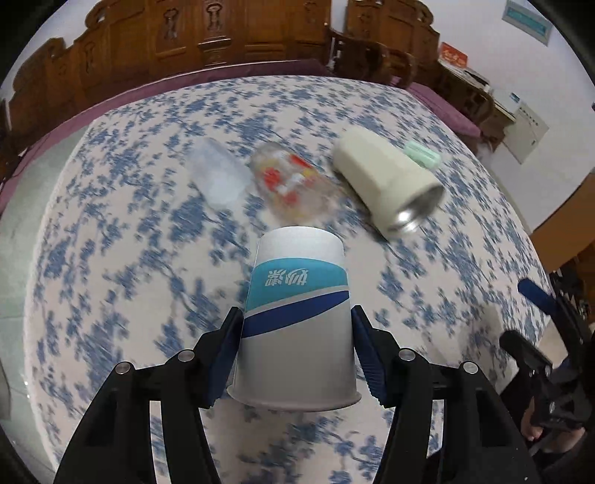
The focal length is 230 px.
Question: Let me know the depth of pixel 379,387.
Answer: 6.9 cm

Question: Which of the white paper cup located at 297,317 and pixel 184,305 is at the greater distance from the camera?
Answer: pixel 184,305

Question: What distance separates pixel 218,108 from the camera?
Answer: 36.7 cm

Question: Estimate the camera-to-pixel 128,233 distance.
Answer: 22.2 cm

